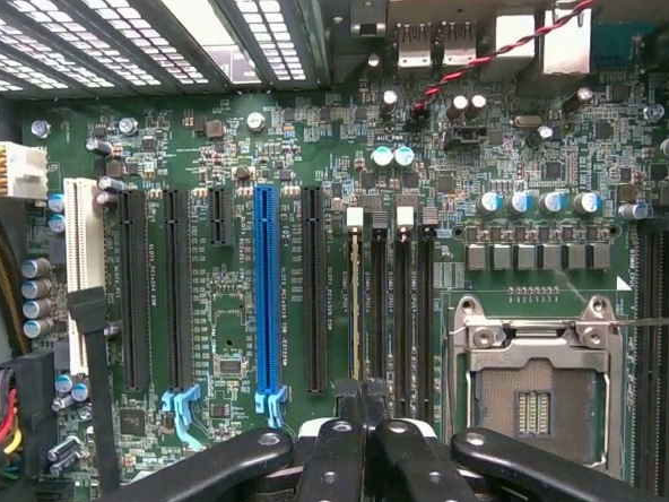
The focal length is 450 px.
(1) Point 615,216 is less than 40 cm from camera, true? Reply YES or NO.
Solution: YES.
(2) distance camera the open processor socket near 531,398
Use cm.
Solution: Approximately 19 cm.
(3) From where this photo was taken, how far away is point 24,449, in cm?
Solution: Approximately 19 cm.
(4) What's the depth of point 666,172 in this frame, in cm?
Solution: Approximately 19 cm.
